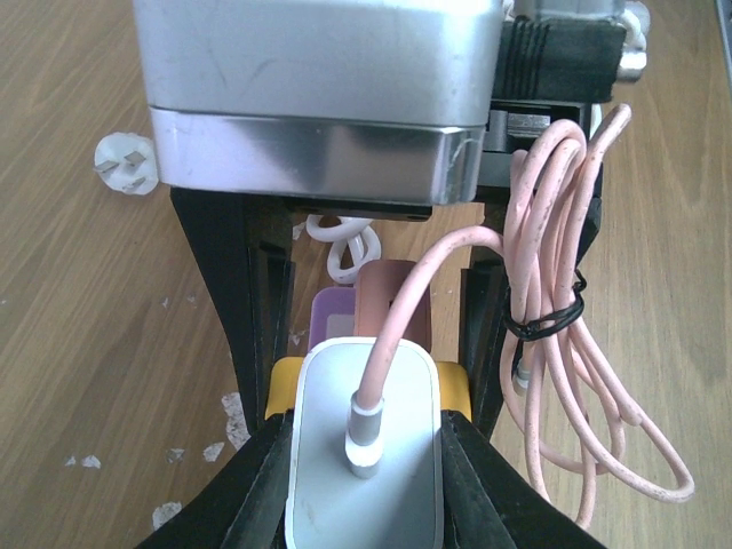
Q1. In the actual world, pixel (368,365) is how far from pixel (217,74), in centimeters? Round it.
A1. 5 centimeters.

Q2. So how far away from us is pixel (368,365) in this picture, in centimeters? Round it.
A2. 7 centimeters.

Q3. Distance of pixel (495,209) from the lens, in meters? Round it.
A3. 0.12 meters.

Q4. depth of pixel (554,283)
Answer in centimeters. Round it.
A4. 10 centimeters.

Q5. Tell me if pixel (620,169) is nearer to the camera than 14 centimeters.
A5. Nope.

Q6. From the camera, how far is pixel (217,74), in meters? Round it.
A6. 0.05 meters.

